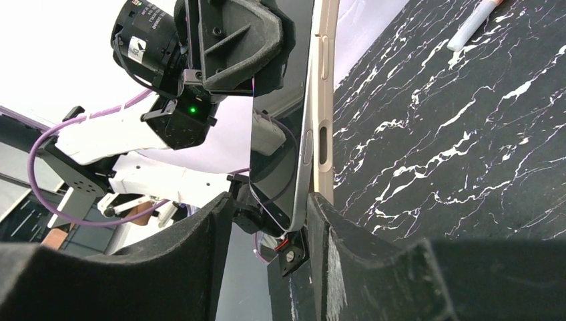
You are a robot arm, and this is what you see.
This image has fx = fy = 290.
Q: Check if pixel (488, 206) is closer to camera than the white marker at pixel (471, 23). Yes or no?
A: yes
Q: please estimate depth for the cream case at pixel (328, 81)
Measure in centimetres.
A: Around 12.9 centimetres.
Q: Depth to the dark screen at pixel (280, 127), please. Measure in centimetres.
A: That's 15.9 centimetres.
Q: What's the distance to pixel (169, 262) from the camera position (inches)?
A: It's 2.5 inches away.
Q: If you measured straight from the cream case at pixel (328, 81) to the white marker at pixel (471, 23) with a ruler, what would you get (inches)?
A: roughly 16.1 inches
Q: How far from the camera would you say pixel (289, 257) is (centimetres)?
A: Roughly 51.8 centimetres from the viewpoint.
